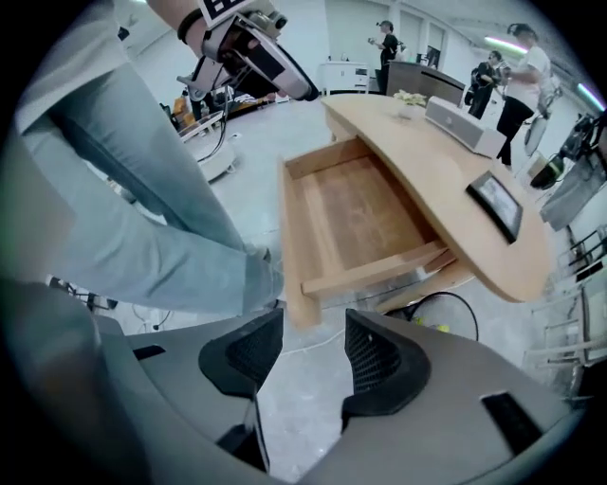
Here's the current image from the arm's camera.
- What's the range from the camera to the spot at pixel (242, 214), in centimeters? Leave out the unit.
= 78.3
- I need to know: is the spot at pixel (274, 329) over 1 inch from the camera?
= Yes
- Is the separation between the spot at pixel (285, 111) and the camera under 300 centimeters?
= Yes
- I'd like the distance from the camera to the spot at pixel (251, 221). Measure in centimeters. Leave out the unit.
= 75.0
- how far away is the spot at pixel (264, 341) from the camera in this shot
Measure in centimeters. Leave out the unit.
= 7.3
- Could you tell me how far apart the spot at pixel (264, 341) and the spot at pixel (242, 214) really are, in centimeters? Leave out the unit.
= 83.1
